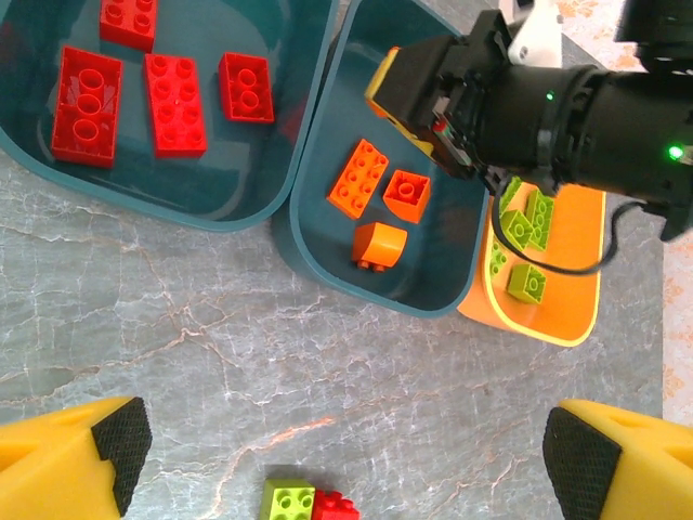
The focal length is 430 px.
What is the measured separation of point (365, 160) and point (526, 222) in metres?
0.194

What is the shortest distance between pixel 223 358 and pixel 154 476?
0.276 feet

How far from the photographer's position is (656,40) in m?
0.171

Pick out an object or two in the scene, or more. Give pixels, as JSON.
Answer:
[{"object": "orange tray", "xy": [541, 325]}]

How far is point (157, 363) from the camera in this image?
279 millimetres

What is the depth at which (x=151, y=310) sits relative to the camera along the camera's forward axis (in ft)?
0.919

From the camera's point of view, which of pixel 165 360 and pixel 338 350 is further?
pixel 338 350

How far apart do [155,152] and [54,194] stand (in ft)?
0.214

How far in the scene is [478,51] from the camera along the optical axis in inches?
8.51

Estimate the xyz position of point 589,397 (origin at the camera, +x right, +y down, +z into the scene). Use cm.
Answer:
(30.0, 16.4, 51.0)

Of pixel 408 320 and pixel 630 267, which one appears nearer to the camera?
pixel 408 320

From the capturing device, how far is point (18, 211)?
9.82 inches

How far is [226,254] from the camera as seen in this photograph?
309 mm

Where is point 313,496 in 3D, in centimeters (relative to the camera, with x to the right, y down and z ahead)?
(-2.0, 16.7, 30.0)

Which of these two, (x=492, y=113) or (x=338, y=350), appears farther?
(x=338, y=350)

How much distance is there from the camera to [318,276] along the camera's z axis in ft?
0.889

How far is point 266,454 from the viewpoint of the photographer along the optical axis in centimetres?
30.9

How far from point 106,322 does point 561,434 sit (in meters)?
0.264
